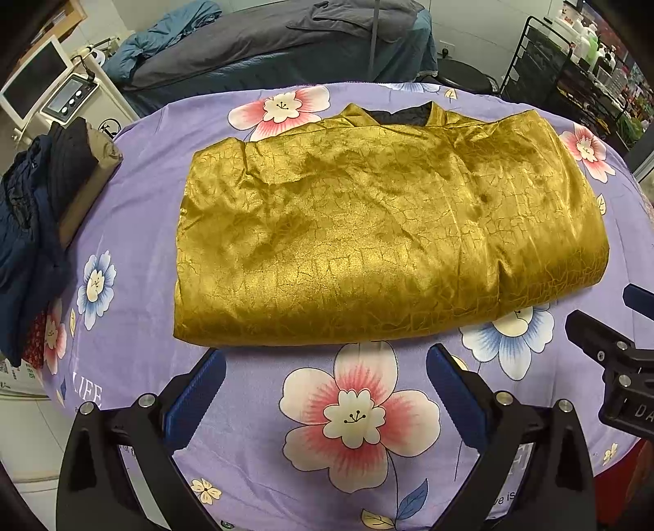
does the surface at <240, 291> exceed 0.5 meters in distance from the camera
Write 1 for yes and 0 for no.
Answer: 0
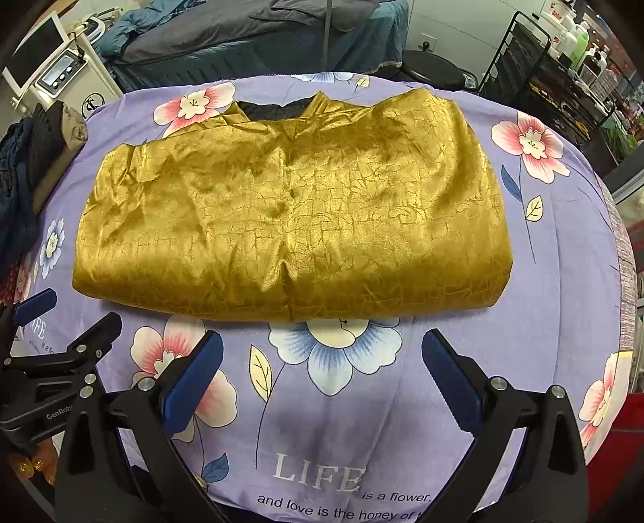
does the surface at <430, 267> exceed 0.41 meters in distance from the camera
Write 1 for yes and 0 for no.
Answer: 0
